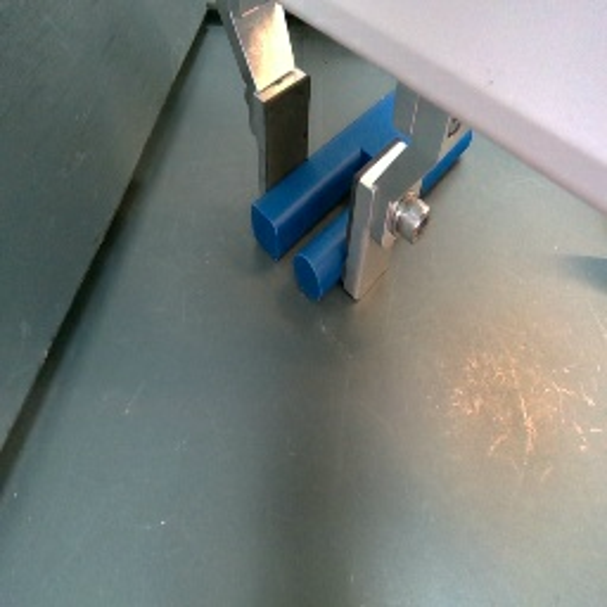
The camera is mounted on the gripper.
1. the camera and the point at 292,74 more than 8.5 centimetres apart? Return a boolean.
True
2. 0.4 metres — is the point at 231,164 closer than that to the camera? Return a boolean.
True
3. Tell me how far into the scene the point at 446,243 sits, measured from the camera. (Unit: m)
0.152 metres
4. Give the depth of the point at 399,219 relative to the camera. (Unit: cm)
12.0 centimetres
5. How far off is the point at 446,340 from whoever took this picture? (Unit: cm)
13.0 centimetres
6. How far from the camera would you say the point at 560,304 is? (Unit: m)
0.137 metres
